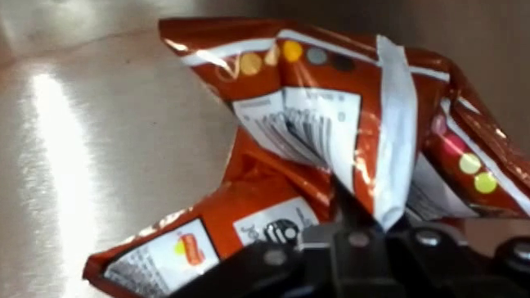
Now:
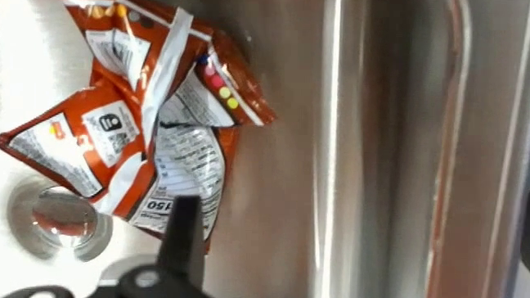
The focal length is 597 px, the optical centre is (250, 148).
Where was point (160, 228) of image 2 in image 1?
out of view
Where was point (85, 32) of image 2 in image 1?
[232, 104]
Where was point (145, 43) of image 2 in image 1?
[351, 98]
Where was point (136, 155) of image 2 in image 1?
hidden
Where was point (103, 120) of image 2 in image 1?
[271, 230]
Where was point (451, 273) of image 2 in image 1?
out of view
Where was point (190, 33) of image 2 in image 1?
[413, 73]
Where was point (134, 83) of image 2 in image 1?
[344, 166]
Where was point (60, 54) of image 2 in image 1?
[182, 137]
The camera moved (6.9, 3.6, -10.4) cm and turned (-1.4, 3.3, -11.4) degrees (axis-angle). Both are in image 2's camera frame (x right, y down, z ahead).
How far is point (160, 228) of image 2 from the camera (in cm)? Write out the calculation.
In image 1: out of view, so can't triangulate
Estimated depth ≈ 31.2 cm
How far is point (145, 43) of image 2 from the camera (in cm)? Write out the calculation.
In image 1: (351, 98)
Lens distortion: small
With the camera's turn undone = (351, 98) rotated by (1.4, -3.3, 11.4) degrees = (326, 101)
Disparity in x = 326 − 145 = 181 px
Pixels from centre = 326 − 250 = 76 px
Depth = (focal length × move right − pixels from centre × move ahead) ÷ disparity = (597 × 6.9 − 76 × (-10.4)) ÷ 181 = (4119.3 − (-790.4)) ÷ 181 = 4909.7 ÷ 181 = 27.1 cm
